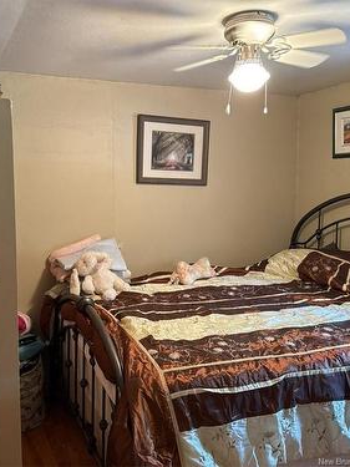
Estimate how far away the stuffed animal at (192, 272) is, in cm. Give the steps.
Edge pixels: (168, 281), (215, 273)
Actual size ≈ 36.4 cm
Size in pixels = sqrt((215 - 168)^2 + (281 - 273)^2) = 48 px
Focal length ≈ 430 px
Distance = focal length * actual size / size in pixels = 430 * 36.4 / 48 = 326.1 cm
